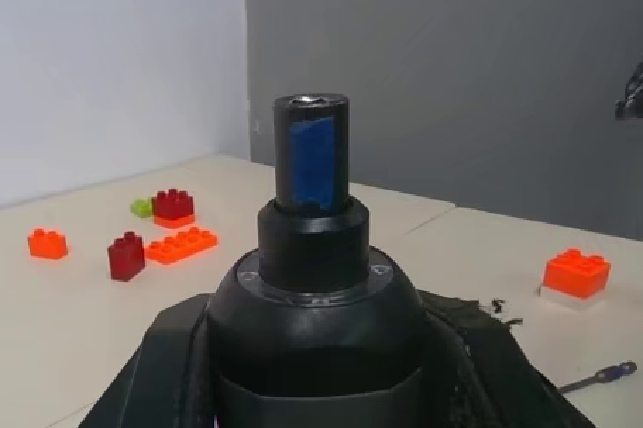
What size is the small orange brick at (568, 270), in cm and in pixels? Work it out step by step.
Real span ~ 4.4 cm
Endpoints: (547, 263), (605, 282)
Apparent span = sqrt((605 - 547)**2 + (282 - 263)**2) = 61 px
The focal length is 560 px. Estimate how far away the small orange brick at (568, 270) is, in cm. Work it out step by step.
Distance from the camera = focal length * real span / apparent span = 560 * 4.4 / 61 = 40.4 cm
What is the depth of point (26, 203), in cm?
68.9
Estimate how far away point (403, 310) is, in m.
0.08
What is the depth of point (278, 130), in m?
0.07
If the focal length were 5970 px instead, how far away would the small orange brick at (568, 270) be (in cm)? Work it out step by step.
Distance from the camera = focal length * real span / apparent span = 5970 * 4.4 / 61 = 430.6 cm
